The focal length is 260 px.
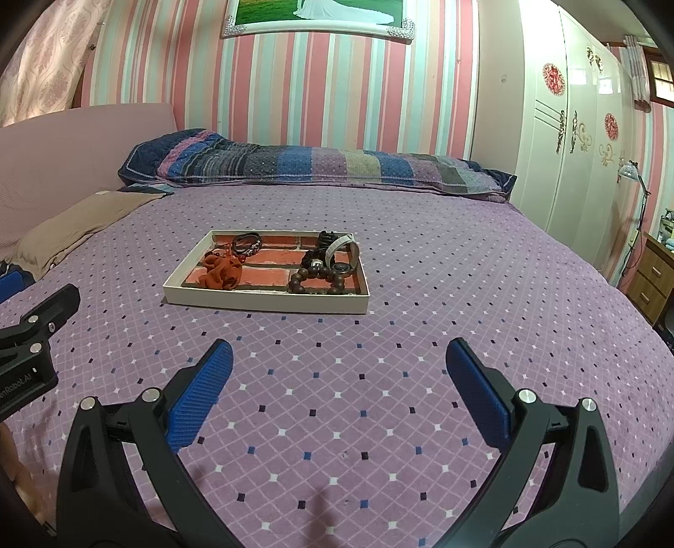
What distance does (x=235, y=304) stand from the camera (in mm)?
372

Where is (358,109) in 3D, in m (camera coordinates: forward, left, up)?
(1.548, -0.152, 1.087)

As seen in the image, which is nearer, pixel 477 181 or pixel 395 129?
pixel 477 181

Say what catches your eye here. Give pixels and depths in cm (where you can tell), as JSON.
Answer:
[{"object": "black scrunchie", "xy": [309, 257], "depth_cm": 50.8}, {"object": "orange scrunchie", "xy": [223, 272], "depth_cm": 38.7}, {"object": "brown cushion", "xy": [80, 221]}, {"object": "brown bead bracelet", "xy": [318, 280]}, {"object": "white bangle", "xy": [344, 249]}, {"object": "patchwork pillow", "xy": [316, 167], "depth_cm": 114.7}]

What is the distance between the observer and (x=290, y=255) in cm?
54.1

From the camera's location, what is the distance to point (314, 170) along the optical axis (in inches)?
45.02

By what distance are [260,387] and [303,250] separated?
1.154 ft

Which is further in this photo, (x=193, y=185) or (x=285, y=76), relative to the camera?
(x=285, y=76)

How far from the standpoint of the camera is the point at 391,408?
24.8 centimetres

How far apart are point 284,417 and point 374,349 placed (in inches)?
5.85

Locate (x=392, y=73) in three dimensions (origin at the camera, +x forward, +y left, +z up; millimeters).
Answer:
(1402, -393, 1353)

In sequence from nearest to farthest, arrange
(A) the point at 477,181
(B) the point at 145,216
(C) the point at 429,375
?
(C) the point at 429,375, (B) the point at 145,216, (A) the point at 477,181

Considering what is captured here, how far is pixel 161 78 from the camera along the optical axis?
1.247m

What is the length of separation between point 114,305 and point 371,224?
665 mm

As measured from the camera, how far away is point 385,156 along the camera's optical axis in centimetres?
127.5

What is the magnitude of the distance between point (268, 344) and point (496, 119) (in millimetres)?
1821

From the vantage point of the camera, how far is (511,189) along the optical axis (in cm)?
120.2

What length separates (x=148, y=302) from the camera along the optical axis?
35.8cm
